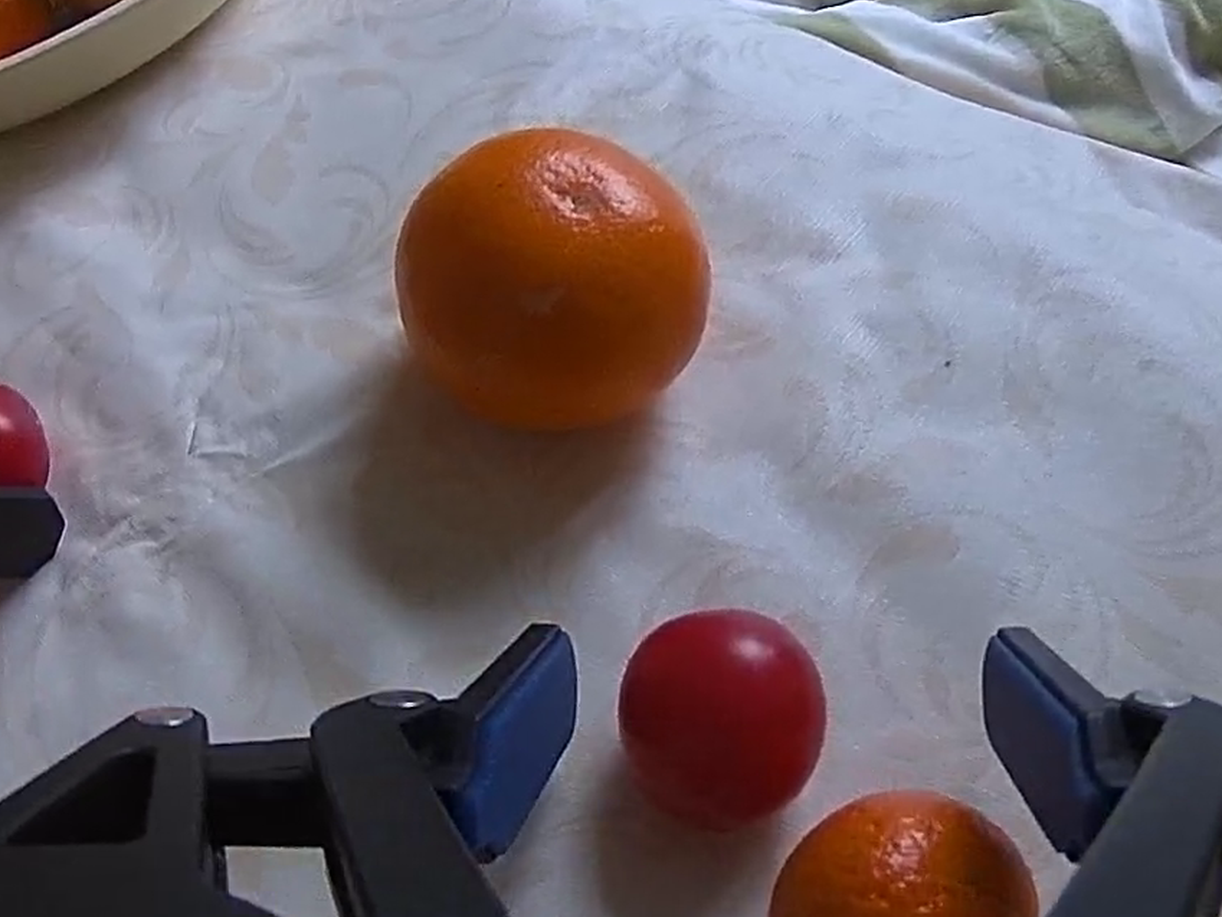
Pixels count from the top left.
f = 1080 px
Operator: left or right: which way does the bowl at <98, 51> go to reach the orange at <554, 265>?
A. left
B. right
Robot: B. right
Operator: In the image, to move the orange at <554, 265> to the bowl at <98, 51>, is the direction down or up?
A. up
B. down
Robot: A. up
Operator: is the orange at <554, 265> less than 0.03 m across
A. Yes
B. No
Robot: B. No
